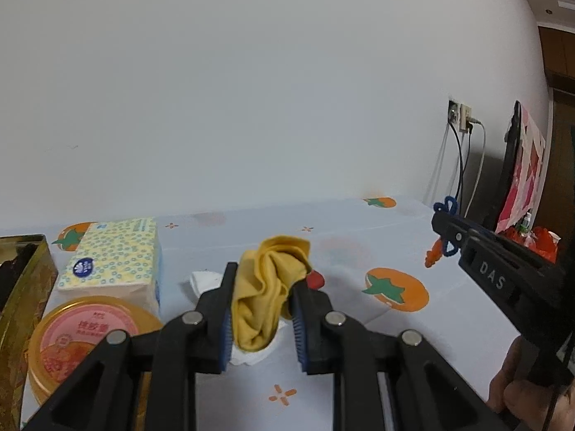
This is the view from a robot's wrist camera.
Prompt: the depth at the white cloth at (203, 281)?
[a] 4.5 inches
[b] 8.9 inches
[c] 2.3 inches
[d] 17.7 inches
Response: b

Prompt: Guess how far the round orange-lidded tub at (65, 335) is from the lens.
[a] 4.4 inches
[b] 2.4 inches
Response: a

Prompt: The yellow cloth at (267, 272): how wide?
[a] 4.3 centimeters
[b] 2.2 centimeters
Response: b

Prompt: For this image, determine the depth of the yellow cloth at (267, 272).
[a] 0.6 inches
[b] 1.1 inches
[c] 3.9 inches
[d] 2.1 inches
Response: c

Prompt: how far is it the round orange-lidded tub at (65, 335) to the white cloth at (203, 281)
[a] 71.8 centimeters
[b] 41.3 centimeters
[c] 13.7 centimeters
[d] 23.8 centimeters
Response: c

